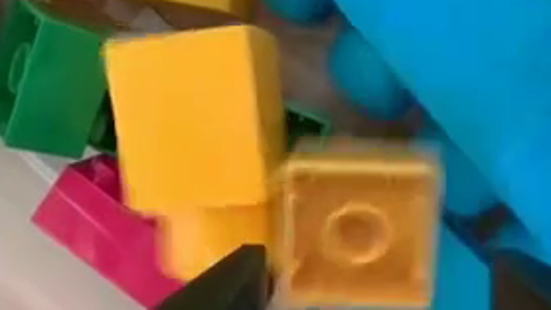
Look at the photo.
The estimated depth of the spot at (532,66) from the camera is 12.3 centimeters.
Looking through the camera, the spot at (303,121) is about 16.3 centimeters away.
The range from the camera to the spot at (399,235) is 13.6 centimeters.
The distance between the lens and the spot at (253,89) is 13.5 centimeters.
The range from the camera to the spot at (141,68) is 13.7 centimeters.
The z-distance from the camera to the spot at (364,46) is 14.3 centimeters.
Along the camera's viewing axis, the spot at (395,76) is 14.2 centimeters out.
